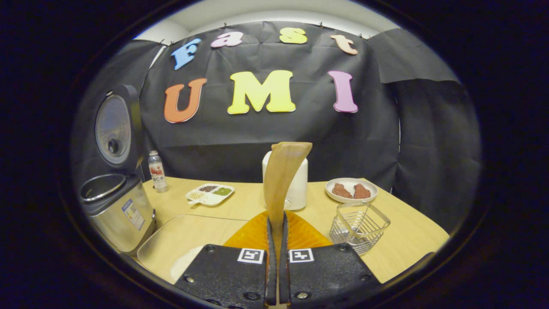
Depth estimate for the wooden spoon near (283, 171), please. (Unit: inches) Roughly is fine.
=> 4
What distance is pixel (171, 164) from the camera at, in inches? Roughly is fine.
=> 25
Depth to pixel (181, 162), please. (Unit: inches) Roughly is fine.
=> 25
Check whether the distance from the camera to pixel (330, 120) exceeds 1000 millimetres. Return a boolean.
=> false
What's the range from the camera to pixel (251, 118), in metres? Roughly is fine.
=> 0.64
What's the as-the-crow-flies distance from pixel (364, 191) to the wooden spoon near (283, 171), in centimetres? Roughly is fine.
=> 45
